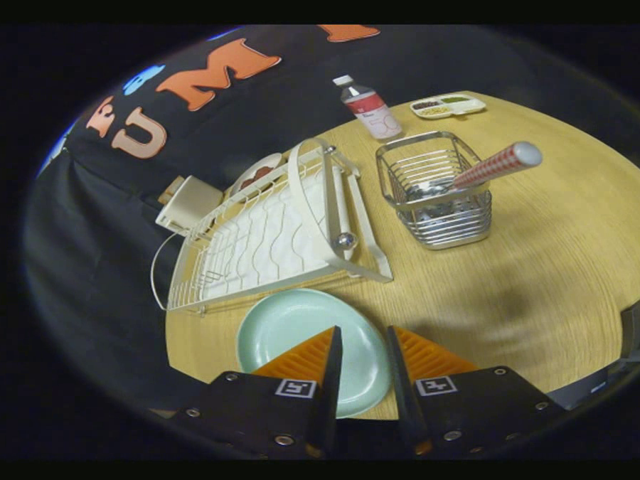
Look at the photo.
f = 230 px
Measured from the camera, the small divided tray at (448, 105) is 12.7 inches away.
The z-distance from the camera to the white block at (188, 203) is 22.3 inches.
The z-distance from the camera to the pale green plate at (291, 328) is 9.8 inches.
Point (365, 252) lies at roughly 10.4 inches from the camera.
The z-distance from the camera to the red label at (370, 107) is 12.4 inches.
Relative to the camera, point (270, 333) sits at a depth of 10.4 inches.
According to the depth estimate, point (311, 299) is 9.5 inches from the camera.
